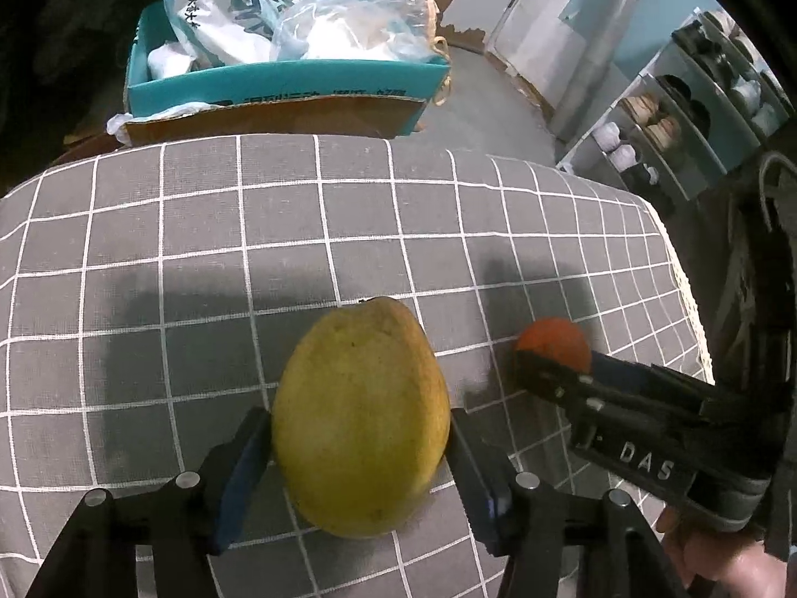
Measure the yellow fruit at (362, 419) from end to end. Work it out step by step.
Real span ≈ 5.5 cm
Endpoints: (273, 446), (447, 395)
Apparent span = sqrt((447 - 273)^2 + (446 - 395)^2) = 181 px
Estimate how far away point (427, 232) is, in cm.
17.9
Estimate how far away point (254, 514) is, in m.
0.118
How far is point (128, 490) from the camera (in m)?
0.100
